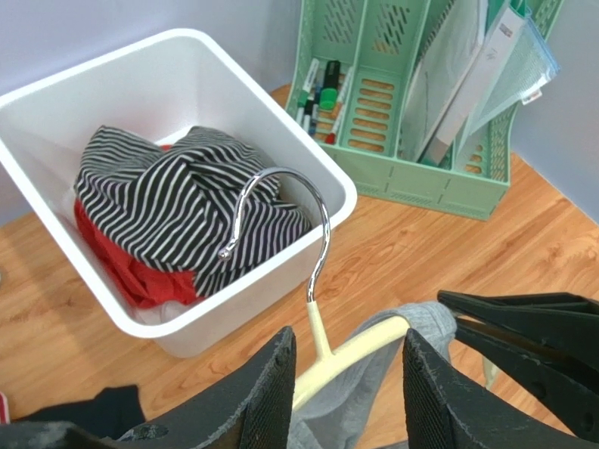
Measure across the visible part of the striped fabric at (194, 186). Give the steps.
Real span ≈ 18.3 cm
Endpoints: (118, 244), (248, 146)
Span in the image = sqrt((248 - 118)^2 + (244 - 146)^2) = 163 px
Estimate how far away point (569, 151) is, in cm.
76.9
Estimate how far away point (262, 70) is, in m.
0.791
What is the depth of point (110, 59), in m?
0.574
